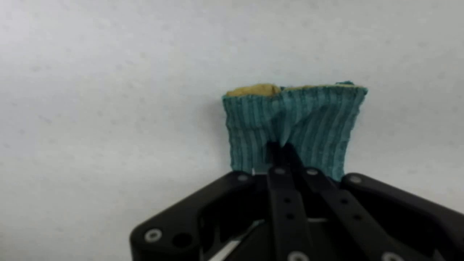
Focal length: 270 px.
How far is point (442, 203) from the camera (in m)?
0.188
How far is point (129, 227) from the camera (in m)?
0.206
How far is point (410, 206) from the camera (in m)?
0.102
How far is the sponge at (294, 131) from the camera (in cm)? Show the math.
True size ~ 7.3 cm
Opposite edges: (228, 134), (350, 130)
Size in the image = sqrt((350 - 228)**2 + (134 - 130)**2) = 122 px
Depth = focal length * true size / size in the image = 270 * 7.3 / 122 = 16.2 cm
